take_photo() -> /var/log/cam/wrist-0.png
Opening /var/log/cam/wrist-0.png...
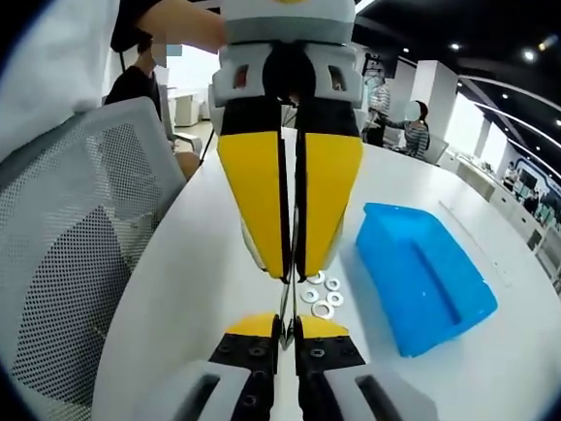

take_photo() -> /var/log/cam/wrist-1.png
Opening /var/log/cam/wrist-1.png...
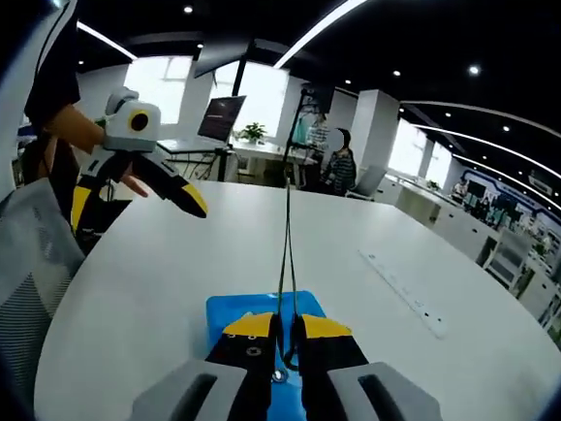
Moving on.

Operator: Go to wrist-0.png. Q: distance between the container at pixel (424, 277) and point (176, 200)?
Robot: Roughly 34cm.
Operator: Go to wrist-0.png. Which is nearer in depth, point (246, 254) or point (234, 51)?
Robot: The closer one is point (234, 51).
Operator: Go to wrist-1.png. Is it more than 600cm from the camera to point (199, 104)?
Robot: no
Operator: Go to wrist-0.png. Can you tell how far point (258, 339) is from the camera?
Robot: The depth is 7cm.
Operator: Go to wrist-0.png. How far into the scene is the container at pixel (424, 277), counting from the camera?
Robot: The camera is 19cm from the container at pixel (424, 277).
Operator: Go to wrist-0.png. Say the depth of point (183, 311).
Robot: 14cm.
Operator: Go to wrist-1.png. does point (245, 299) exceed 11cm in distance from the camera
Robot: yes
